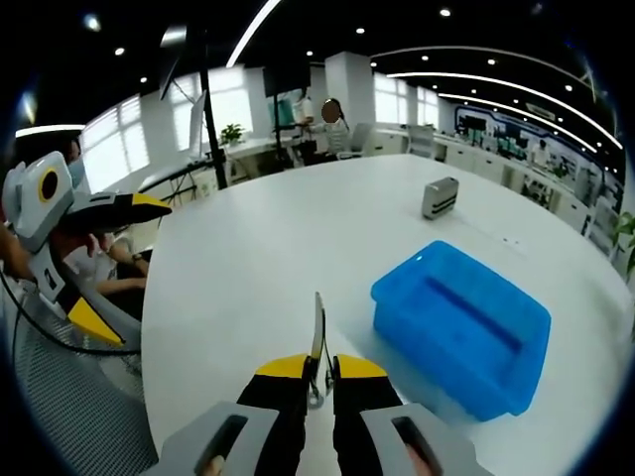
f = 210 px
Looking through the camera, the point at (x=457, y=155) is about 192.9 centimeters away.
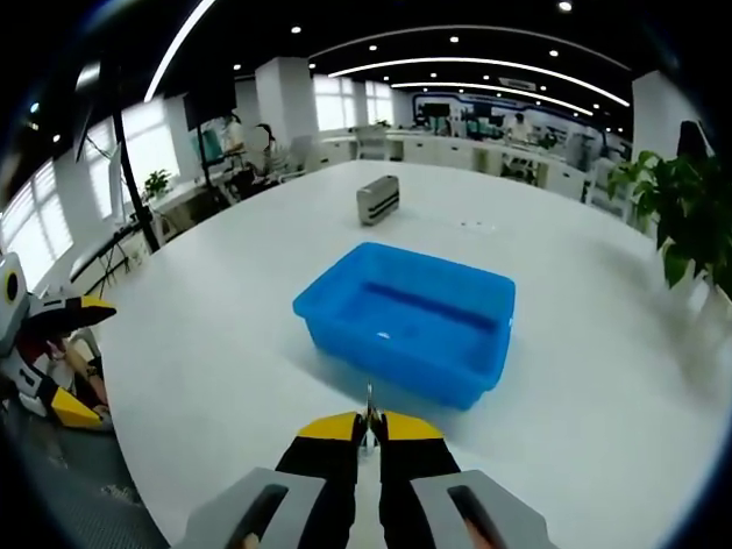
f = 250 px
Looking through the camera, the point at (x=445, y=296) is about 24.4 centimeters away.
